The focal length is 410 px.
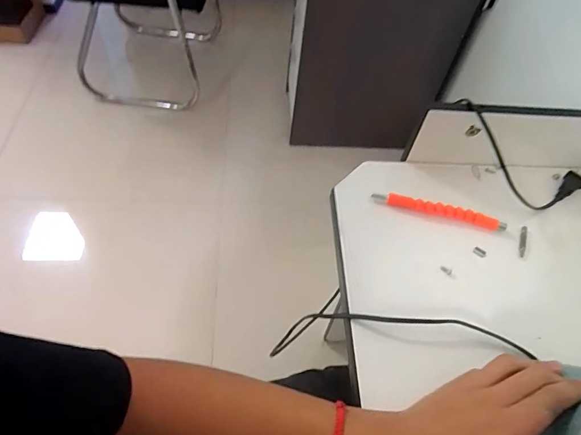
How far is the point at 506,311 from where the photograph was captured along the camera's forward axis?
17.65 inches

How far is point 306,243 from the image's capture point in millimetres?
1549

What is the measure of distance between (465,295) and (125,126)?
151.0cm

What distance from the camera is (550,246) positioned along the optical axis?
1.652ft

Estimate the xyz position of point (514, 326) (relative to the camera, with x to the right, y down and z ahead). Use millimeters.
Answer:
(241, 117, 438)

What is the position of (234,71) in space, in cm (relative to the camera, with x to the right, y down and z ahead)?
(-26.6, -70.1, 195.7)

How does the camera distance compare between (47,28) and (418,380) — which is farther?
(47,28)

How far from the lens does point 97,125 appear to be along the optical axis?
1.60m

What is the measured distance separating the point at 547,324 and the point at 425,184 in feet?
0.72

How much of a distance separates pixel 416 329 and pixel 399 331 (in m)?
0.02

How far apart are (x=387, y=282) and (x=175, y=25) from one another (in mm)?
1645

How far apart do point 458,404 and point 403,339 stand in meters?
0.09

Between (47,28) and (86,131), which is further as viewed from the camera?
(86,131)

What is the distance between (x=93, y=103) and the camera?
61.66 inches

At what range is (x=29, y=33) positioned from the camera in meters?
1.60

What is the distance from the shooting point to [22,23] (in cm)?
162.0

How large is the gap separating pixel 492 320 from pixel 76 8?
149.1 centimetres

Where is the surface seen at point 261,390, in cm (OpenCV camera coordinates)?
(-2.5, 15.1, 35.6)

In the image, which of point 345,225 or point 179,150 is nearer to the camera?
point 345,225

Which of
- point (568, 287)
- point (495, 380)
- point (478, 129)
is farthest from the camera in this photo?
point (478, 129)

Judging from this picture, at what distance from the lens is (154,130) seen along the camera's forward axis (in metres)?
1.63

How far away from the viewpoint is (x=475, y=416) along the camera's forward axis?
0.32 meters

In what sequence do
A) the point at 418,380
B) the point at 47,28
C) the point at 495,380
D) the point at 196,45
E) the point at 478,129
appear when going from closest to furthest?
the point at 495,380 → the point at 418,380 → the point at 478,129 → the point at 47,28 → the point at 196,45
